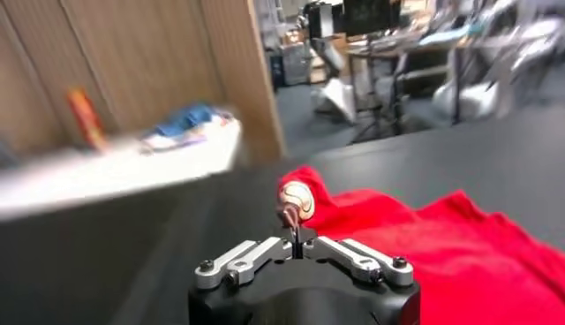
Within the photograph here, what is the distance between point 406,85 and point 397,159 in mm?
3702

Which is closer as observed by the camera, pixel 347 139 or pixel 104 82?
pixel 104 82

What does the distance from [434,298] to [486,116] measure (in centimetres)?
289.1

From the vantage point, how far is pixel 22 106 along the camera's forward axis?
3.898 ft

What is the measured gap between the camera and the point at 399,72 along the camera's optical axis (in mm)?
2042

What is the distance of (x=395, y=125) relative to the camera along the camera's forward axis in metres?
2.270

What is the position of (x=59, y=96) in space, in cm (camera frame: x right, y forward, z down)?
(-94.4, 121.2, -28.2)

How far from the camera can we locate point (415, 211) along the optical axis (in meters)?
0.347

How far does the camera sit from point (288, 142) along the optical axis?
10.108ft

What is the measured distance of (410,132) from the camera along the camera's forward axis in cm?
268.5

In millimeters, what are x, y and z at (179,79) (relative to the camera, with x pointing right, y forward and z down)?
(-460, 1286, -372)

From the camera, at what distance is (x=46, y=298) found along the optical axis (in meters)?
0.356

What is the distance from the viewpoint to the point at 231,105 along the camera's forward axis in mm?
1169

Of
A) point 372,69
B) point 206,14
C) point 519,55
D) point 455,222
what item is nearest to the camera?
point 455,222

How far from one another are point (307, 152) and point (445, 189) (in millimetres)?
2337

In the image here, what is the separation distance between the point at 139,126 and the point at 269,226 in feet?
3.711

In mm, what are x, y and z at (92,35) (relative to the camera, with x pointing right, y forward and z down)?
(-769, 1157, -514)

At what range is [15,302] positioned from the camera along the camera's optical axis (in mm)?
362

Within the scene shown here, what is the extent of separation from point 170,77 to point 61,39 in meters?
0.429

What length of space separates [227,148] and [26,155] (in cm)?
94.2

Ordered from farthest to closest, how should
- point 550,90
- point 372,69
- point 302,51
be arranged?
point 302,51
point 550,90
point 372,69

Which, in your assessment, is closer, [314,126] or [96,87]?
[96,87]

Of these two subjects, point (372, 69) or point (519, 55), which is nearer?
point (519, 55)
